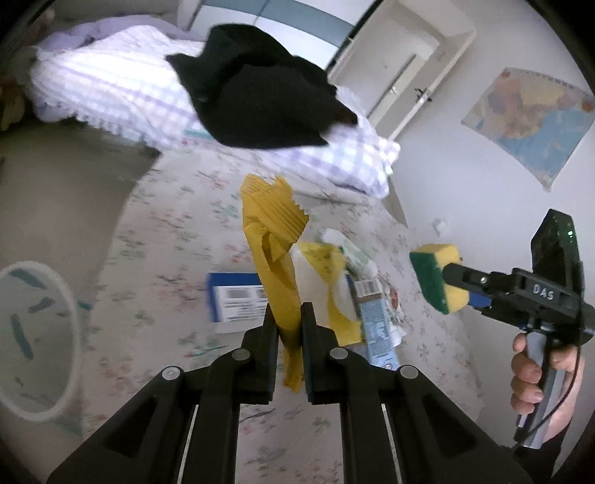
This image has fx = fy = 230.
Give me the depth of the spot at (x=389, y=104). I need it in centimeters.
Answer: 249.5 cm
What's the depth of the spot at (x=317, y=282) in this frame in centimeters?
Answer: 25.2 cm
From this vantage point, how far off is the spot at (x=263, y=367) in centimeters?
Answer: 7.4 cm
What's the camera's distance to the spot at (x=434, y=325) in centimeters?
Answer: 40.2 cm
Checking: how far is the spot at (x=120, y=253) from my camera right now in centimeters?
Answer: 20.3 cm
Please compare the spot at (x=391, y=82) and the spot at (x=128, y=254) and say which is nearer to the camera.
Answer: the spot at (x=128, y=254)
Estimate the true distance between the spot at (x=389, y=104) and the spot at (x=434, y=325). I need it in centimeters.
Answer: 322.6 cm
